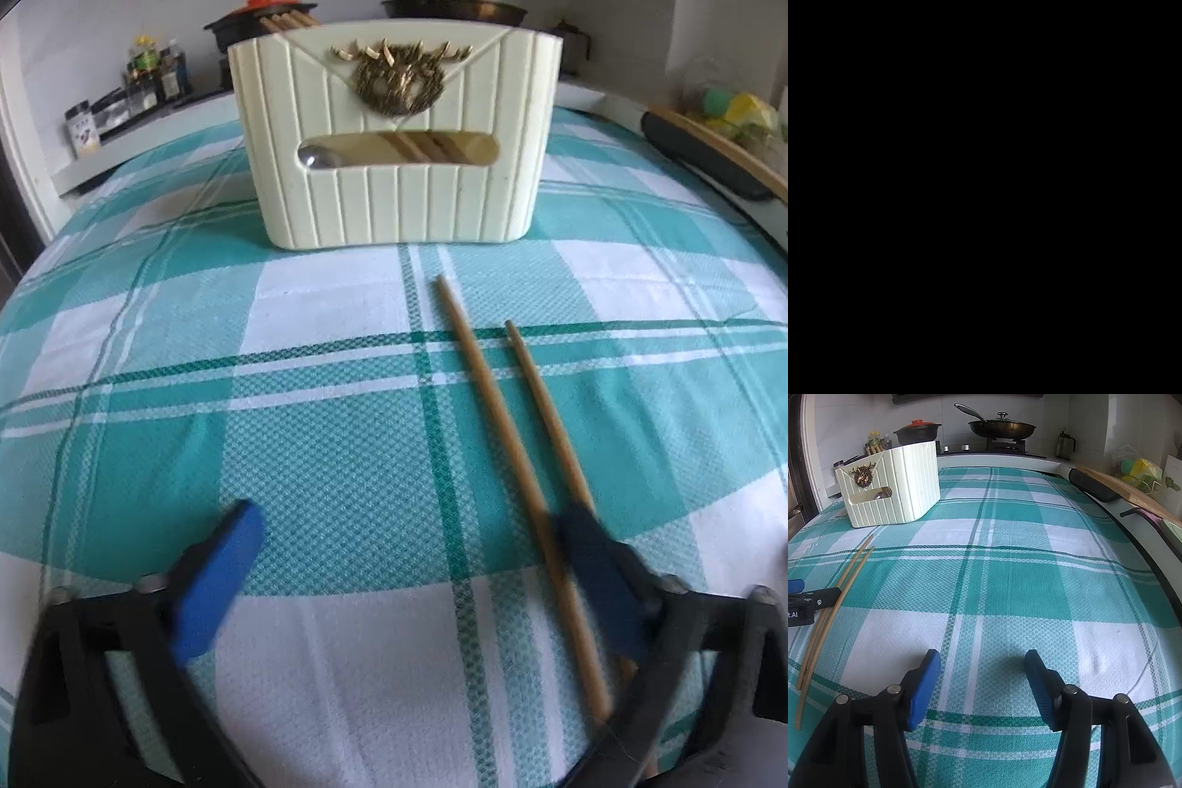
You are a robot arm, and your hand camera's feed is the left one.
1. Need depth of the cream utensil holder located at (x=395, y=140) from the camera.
14.6 centimetres
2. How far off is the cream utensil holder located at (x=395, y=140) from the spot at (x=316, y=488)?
15.4 centimetres
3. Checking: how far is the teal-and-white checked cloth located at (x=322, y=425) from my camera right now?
13.3 centimetres
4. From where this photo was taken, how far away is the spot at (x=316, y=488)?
11.9 centimetres
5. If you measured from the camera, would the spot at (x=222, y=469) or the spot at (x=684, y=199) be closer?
the spot at (x=222, y=469)
